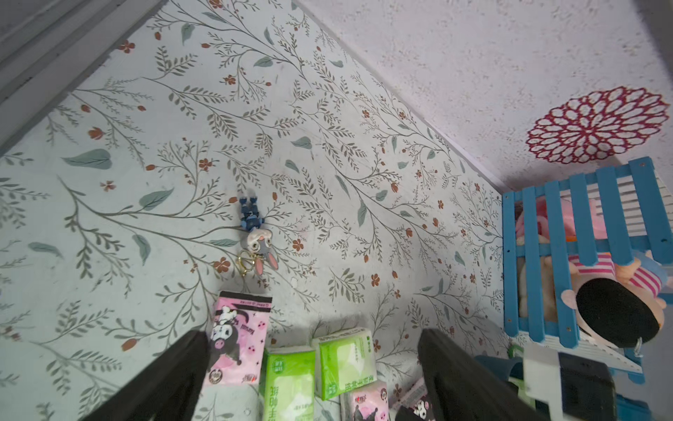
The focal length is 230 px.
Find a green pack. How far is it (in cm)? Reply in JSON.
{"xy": [288, 380], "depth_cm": 23.2}
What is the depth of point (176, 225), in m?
0.233
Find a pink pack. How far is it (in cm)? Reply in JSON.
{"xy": [242, 310], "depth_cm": 22.9}
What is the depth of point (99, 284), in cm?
19.7
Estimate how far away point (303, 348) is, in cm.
25.5
